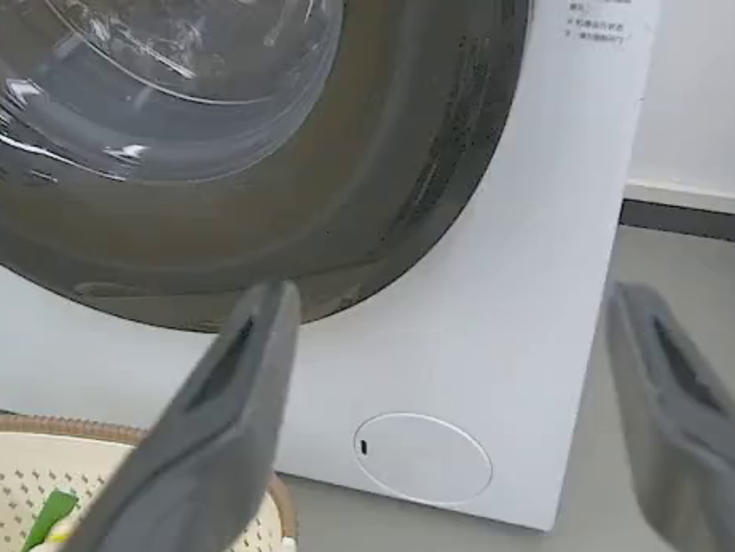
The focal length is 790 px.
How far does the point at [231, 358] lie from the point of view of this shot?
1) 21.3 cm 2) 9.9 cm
2
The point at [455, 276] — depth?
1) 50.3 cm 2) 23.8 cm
1
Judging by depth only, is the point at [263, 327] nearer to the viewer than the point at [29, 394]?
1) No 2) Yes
2
